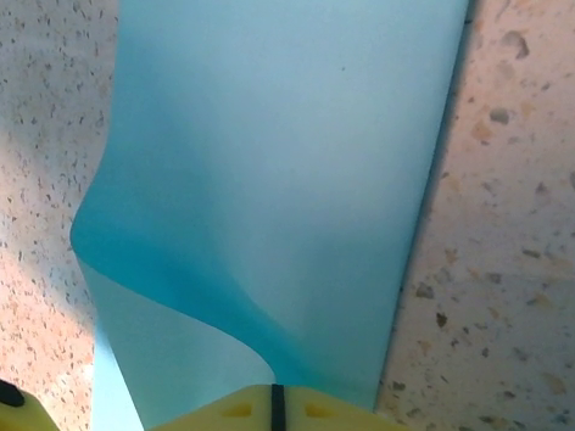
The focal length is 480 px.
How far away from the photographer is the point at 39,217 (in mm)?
167

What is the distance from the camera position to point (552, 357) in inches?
2.92

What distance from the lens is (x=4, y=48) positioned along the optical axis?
0.556 feet

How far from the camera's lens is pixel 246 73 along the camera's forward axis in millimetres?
105

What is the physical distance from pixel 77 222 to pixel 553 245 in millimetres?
134

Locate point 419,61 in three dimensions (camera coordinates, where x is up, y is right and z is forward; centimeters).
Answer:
(2.6, 2.2, 8.2)

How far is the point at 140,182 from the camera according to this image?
0.428 feet

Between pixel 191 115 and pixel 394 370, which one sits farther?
pixel 191 115

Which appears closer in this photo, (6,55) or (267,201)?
(267,201)

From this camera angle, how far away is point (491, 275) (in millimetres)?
79

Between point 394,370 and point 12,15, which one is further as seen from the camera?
point 12,15

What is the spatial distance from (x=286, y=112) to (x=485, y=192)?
0.139ft

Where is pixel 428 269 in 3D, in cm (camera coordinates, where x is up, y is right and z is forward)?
(-1.0, 2.5, 8.5)

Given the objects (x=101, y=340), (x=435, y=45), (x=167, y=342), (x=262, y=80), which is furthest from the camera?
(x=101, y=340)

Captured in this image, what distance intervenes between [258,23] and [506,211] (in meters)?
0.06

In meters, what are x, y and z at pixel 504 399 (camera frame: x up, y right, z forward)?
(-0.031, 0.036, 0.079)

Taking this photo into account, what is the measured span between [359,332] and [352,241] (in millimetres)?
18

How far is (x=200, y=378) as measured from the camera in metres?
0.12

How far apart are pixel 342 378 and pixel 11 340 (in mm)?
161

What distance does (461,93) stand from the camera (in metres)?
0.08

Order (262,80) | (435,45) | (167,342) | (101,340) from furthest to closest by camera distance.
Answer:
(101,340)
(167,342)
(262,80)
(435,45)

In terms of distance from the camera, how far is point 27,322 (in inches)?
7.19
